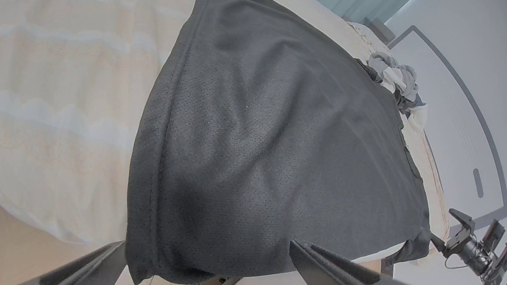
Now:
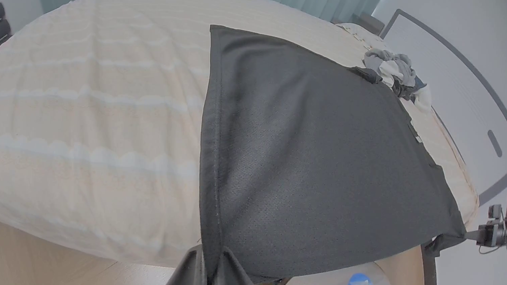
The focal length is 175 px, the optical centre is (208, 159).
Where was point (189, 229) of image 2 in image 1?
[88, 218]
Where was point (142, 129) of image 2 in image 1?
[60, 69]
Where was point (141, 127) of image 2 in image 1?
[60, 66]
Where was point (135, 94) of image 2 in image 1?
[72, 28]
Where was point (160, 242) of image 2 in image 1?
[58, 227]
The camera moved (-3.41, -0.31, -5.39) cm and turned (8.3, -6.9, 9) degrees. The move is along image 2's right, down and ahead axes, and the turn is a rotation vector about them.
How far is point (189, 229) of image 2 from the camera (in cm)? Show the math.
Match in image 1: (88, 218)
Lens distortion: too large to triangulate
Depth by eye ≈ 13.9 cm
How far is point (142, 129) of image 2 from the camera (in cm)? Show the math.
Match in image 1: (60, 69)
Lens distortion: too large to triangulate
Depth by eye ≈ 16.3 cm
